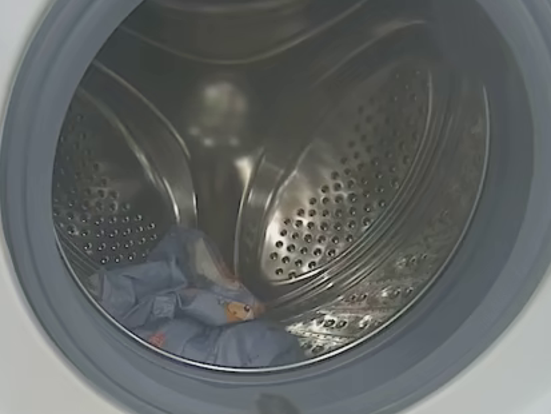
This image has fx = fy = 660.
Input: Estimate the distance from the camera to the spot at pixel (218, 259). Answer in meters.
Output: approximately 0.651 m
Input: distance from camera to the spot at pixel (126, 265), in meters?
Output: approximately 0.581 m
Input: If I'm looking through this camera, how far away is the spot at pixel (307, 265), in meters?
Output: approximately 0.699 m
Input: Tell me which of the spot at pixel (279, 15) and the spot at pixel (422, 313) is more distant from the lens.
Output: the spot at pixel (279, 15)
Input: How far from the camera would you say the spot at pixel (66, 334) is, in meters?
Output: approximately 0.371 m
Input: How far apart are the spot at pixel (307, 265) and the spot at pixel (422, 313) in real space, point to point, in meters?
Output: approximately 0.260 m
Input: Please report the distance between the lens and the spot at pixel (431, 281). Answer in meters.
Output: approximately 0.457 m
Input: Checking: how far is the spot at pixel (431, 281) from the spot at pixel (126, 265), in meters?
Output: approximately 0.265 m
